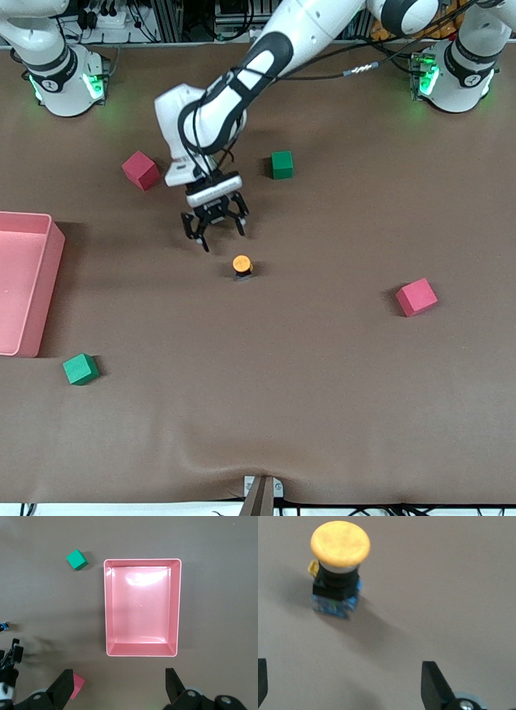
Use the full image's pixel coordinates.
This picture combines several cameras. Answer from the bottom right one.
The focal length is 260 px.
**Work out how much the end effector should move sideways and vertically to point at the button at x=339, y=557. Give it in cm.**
left 0.4 centimetres / up 7.4 centimetres

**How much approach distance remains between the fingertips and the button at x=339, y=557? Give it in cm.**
about 1.3 centimetres

